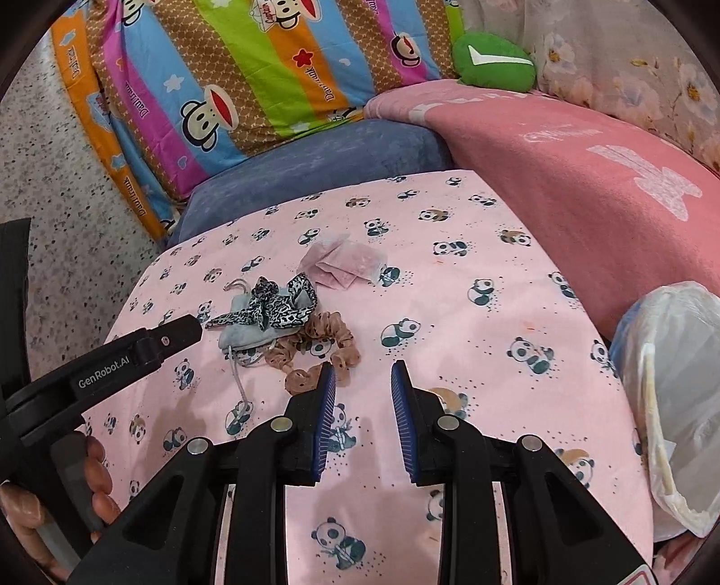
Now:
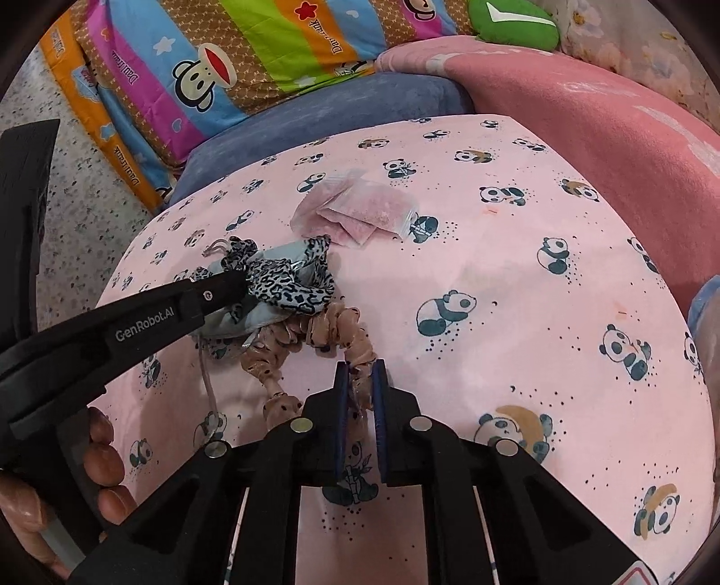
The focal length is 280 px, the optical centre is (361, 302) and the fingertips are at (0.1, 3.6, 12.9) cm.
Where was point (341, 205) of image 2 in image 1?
[333, 260]
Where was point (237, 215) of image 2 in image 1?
[250, 259]
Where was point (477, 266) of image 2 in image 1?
[423, 302]
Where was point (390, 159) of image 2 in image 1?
[369, 219]
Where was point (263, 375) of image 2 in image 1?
[282, 363]
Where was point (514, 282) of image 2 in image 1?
[448, 312]
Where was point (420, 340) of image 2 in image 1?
[382, 349]
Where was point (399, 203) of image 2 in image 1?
[373, 257]
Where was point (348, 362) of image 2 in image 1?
[333, 362]
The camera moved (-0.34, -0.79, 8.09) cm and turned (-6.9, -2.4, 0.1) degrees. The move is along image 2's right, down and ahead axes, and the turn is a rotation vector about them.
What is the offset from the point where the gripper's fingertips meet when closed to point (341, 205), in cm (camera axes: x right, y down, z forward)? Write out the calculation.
Match in image 1: (333, 260)
Lens distortion: too large to triangulate
Estimated depth: about 17.4 cm
Right of the camera: about -1.3 cm
Down from the camera: about -6.3 cm
Offset = (right, down, depth) - fingertips = (-1.3, -6.3, 17.4) - (0.1, 3.6, 12.9) = (-1.4, -9.9, 4.5) cm
Between the fingers? no
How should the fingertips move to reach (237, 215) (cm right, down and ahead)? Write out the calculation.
Match in image 1: (250, 259)
Lens distortion: too large to triangulate
Estimated depth: about 26.0 cm
Right of the camera: about -12.9 cm
Down from the camera: about -9.0 cm
Offset = (right, down, depth) - fingertips = (-12.9, -9.0, 26.0) - (0.1, 3.6, 12.9) = (-13.0, -12.6, 13.1) cm
Between the fingers? no
